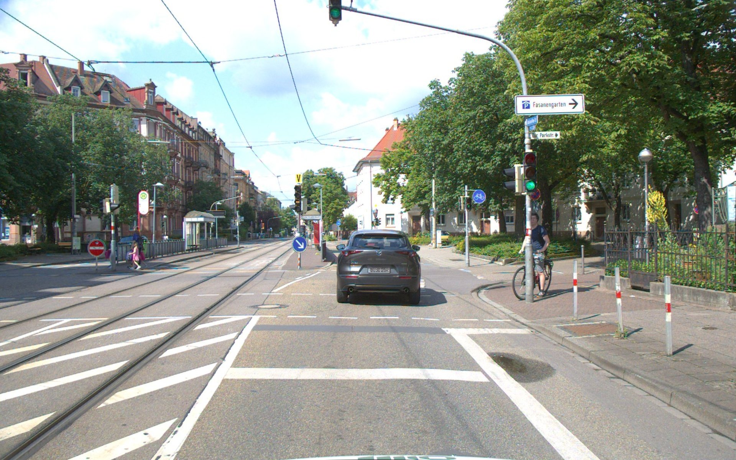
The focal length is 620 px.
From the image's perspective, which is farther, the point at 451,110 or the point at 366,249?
the point at 451,110

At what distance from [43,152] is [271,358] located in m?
38.1

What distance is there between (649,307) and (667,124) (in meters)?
12.0

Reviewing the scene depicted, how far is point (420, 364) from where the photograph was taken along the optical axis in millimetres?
7133

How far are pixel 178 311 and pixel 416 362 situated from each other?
6185 mm

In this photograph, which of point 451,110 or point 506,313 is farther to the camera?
point 451,110

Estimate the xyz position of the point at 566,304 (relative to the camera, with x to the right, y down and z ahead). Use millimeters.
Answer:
(3805, 1475, 12210)

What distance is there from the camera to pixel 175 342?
27.5 ft

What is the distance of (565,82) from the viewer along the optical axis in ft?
65.7

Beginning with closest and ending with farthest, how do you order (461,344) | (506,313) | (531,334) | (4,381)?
(4,381)
(461,344)
(531,334)
(506,313)

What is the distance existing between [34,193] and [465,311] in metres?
38.0

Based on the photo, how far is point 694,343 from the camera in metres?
7.78

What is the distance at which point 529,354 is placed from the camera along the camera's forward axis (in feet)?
25.8

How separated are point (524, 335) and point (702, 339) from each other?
7.78 ft

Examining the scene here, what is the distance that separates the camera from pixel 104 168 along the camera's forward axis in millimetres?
50448

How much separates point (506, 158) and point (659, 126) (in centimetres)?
1270

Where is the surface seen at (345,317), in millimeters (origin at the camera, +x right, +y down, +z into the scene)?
(-497, 1510, 10699)

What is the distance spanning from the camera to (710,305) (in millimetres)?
10701

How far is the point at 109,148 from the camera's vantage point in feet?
175

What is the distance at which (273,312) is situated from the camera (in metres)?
11.4

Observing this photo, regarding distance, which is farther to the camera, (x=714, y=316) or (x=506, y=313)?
(x=506, y=313)

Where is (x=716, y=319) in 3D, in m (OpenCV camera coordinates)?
(5.10, 1.32, 9.22)

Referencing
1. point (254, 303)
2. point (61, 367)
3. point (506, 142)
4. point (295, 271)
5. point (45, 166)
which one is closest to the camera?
point (61, 367)
